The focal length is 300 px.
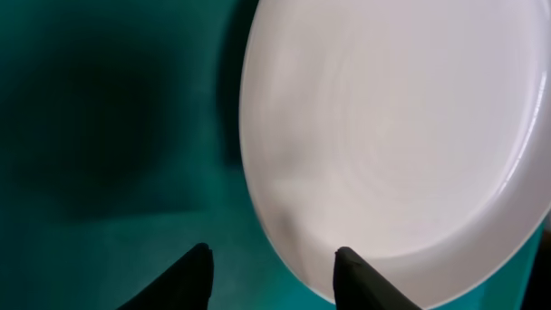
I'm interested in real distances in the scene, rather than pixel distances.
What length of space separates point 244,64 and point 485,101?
125 millimetres

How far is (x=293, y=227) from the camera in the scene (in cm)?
12.0

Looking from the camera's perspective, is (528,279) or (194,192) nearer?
(194,192)

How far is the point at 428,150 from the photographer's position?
14.1cm

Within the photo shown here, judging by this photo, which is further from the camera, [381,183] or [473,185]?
[473,185]

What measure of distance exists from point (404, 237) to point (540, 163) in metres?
0.088

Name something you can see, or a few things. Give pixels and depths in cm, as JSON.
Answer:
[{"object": "round white plate", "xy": [410, 127], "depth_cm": 13.3}]

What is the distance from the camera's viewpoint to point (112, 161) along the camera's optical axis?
0.099 meters

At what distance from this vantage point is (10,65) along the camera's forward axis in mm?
84

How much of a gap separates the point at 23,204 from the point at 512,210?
0.221 m

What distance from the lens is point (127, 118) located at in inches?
3.84

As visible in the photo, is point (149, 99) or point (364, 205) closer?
point (149, 99)

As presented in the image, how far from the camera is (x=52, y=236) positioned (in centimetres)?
9.7

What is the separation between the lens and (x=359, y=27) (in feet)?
0.373

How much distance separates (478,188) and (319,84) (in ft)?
0.376

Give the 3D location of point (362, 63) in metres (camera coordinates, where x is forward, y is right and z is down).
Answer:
(0.118, 0.035, -0.037)

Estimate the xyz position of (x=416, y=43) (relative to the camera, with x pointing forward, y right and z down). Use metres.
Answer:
(0.124, 0.060, -0.047)

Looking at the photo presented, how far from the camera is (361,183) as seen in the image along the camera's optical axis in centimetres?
13.1
